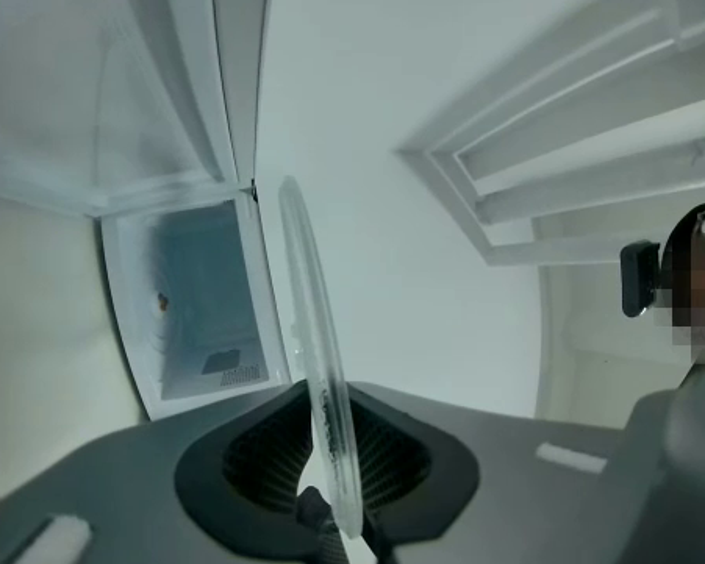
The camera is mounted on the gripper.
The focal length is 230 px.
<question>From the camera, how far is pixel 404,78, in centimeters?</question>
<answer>44.6 centimeters.</answer>
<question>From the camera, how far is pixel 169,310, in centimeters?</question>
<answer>38.3 centimeters.</answer>
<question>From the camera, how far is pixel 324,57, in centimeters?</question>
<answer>34.0 centimeters.</answer>
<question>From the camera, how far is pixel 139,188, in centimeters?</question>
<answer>20.4 centimeters.</answer>
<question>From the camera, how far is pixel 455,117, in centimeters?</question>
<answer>66.0 centimeters.</answer>
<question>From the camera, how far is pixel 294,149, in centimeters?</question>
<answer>66.8 centimeters.</answer>
